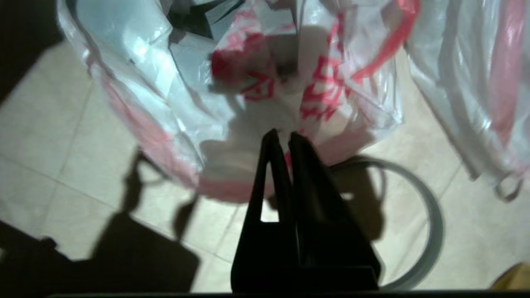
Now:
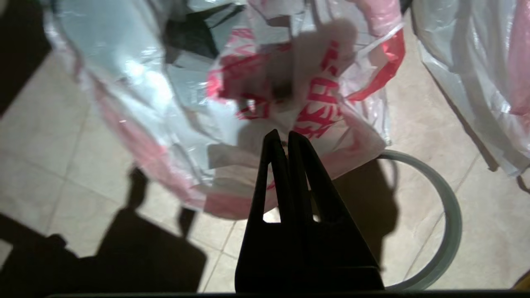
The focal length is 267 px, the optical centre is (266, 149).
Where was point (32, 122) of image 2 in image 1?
[24, 124]
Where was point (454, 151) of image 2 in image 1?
[439, 160]
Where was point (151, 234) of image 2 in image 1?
[145, 237]
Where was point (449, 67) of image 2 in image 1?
[436, 82]
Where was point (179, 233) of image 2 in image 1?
[173, 237]
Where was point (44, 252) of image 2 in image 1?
[34, 255]
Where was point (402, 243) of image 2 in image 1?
[388, 246]
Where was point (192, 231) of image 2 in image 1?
[187, 234]
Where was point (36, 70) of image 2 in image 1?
[29, 71]
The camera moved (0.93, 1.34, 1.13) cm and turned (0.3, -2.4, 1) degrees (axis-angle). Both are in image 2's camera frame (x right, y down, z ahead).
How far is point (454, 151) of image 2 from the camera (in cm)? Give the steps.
Match in image 1: (439, 160)
Lens distortion: small
Corrected for the turn = (439, 160) rotated by (-0.3, 2.4, -1) degrees = (456, 159)
Parallax in y = 159 - 151 = 8 px, too small to triangulate
Depth by eye: about 41.5 cm
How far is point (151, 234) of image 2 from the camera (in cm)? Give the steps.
Match in image 1: (145, 237)
Lens distortion: small
Corrected for the turn = (145, 237) rotated by (-0.3, 2.4, -1) degrees = (160, 239)
Parallax in x = 160 - 151 = 9 px, too small to triangulate
Depth by eye: about 45.1 cm
